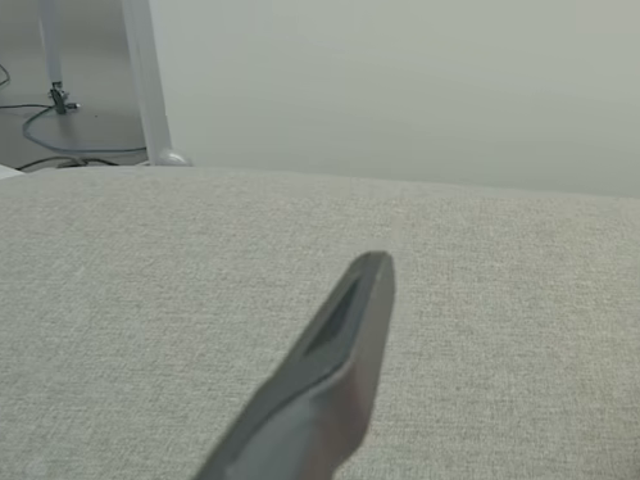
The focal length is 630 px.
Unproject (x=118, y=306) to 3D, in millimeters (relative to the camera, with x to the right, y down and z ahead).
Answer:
(-90, 30, 324)

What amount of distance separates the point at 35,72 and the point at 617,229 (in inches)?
58.74

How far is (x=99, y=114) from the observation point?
138.9 cm

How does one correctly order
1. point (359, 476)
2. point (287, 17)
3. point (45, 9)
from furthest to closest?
point (45, 9), point (287, 17), point (359, 476)

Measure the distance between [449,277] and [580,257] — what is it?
8.2 centimetres

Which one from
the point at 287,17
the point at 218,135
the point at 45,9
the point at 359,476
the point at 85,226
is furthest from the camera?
the point at 45,9

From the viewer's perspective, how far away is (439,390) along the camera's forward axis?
0.855 ft

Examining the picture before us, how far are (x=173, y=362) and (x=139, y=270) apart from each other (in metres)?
0.077

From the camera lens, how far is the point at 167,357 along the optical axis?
0.292 meters

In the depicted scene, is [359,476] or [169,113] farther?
[169,113]

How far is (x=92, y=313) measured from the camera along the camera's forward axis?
0.321 meters

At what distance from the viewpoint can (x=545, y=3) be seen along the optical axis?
0.544 metres

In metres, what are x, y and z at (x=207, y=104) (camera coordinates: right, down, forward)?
(-0.111, -0.140, 0.694)

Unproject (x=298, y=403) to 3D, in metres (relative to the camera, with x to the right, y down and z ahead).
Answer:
(-0.002, 0.020, 0.082)

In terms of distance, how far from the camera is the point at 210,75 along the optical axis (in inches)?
26.55

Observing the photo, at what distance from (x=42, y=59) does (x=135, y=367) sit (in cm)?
154.4

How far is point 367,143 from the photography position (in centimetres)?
66.6

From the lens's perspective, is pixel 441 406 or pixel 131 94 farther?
pixel 131 94

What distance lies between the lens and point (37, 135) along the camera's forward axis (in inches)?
51.24

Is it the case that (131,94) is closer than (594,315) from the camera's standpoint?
No

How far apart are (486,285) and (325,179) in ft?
0.565

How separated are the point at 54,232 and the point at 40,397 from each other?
0.134 m

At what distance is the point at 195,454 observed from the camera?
247 millimetres
